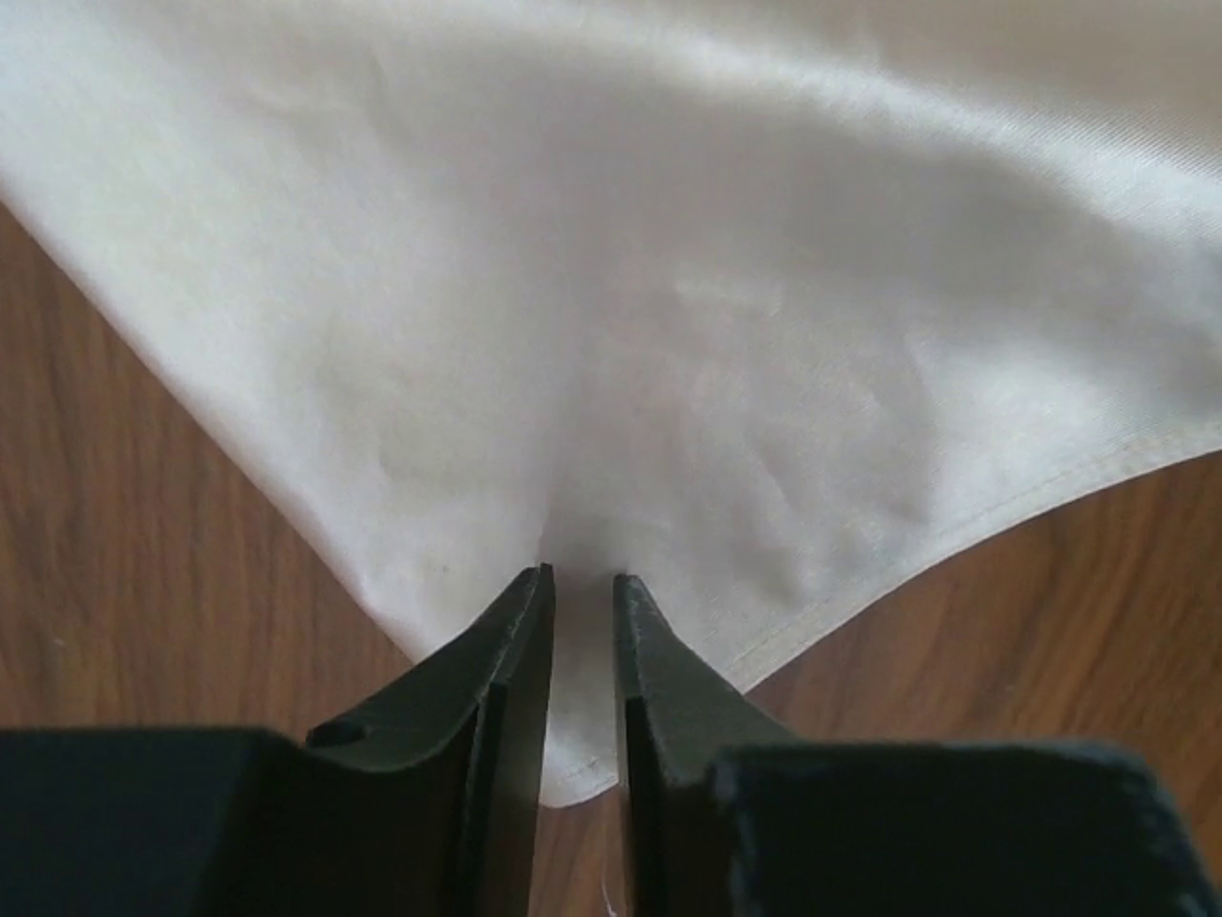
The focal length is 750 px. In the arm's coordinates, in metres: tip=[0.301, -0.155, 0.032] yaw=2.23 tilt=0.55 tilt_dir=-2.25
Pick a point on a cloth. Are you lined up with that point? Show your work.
Cloth: at (739, 304)
Spot straight below the gripper: (592, 561)
Error right in the picture: about 0.028 m
Error up in the picture: about 0.056 m
Picture right, in the arm's axes = (cos(yaw), sin(yaw)) = (cos(2.23), sin(2.23)) = (-0.612, 0.790)
Picture up, in the arm's axes = (-sin(yaw), cos(yaw)) = (-0.790, -0.612)
Move = error right * picture right + error up * picture up = 0.028 * (-0.612, 0.790) + 0.056 * (-0.790, -0.612) = (-0.061, -0.012) m
Target = tip + move = (0.301, -0.155) + (-0.061, -0.012) = (0.240, -0.167) m
Length of the move = sqrt((-0.061)^2 + (-0.012)^2) = 0.062 m
Lined up (within 0.02 m)? 0.062 >= 0.02, so no
